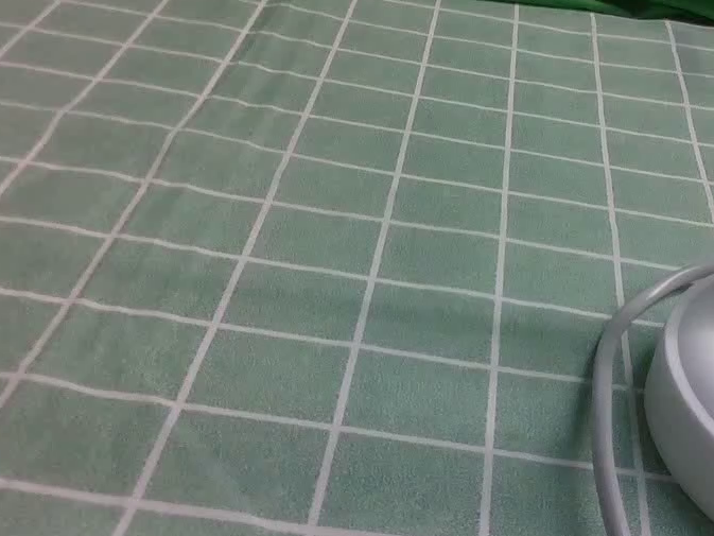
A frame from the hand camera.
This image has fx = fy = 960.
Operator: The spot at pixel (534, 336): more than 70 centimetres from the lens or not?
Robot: Nope
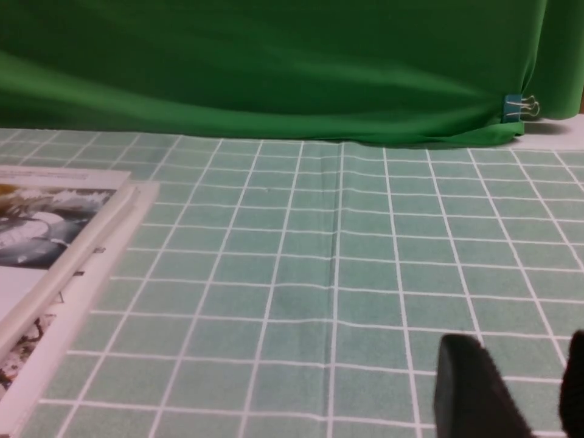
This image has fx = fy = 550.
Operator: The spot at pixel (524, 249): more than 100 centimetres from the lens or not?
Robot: Nope
